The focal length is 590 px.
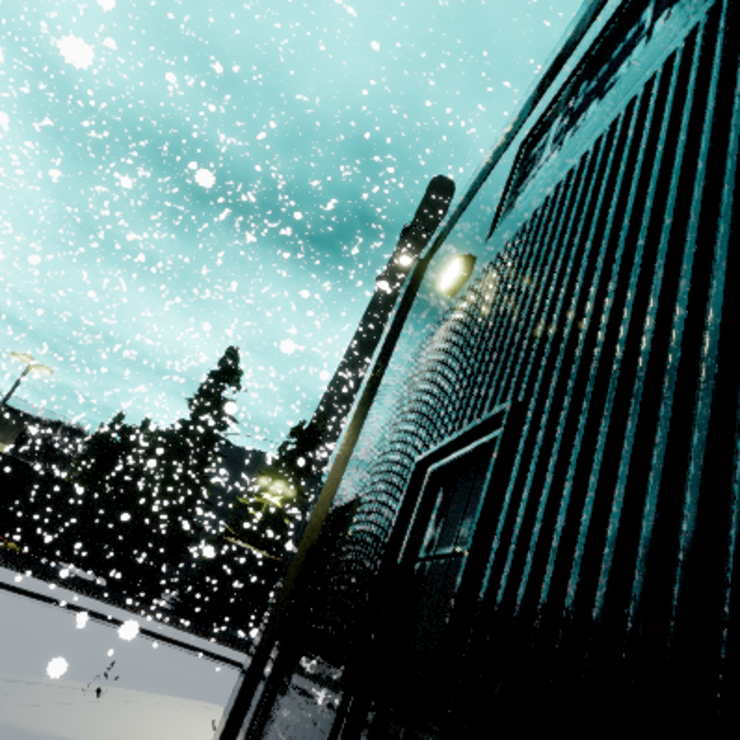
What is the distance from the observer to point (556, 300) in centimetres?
318

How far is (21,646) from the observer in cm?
1270

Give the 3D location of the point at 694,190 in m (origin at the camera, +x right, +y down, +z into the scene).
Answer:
(1.27, -0.70, 2.23)

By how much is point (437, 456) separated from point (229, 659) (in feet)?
78.5

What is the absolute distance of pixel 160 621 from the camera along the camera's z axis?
30.1 m

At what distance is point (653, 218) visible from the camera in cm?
247

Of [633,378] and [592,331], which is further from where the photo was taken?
[592,331]

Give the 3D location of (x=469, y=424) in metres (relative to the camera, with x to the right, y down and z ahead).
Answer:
(0.61, 0.32, 3.53)

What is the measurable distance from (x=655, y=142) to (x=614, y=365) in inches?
51.6

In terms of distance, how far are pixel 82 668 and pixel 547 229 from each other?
44.0 feet

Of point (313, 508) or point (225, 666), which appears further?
point (225, 666)

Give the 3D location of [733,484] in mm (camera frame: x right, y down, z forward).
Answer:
(896, 278, 1424)

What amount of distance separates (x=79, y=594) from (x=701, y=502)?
31.7m

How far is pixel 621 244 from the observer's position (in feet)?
8.75

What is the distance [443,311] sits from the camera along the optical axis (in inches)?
254

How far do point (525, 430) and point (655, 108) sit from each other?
6.01 feet

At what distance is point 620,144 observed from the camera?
3.29m

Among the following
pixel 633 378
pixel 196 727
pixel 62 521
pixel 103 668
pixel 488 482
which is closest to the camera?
pixel 633 378

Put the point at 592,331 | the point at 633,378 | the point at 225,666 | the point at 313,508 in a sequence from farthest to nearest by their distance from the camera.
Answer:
the point at 225,666
the point at 313,508
the point at 592,331
the point at 633,378

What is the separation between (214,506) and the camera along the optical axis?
50037 millimetres

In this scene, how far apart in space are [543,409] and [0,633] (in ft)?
47.7

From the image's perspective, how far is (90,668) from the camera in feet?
43.2

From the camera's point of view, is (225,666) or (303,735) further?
(225,666)
